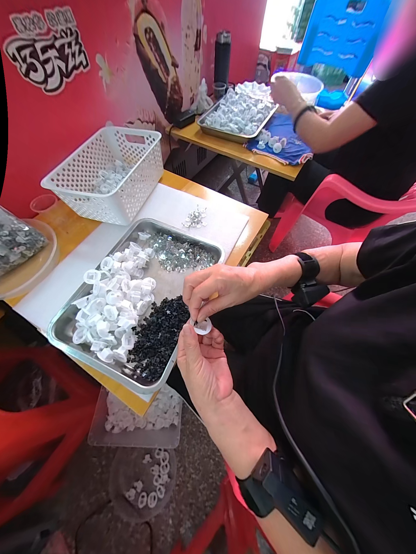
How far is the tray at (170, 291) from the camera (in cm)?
41.1
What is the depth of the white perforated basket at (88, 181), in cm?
53.6
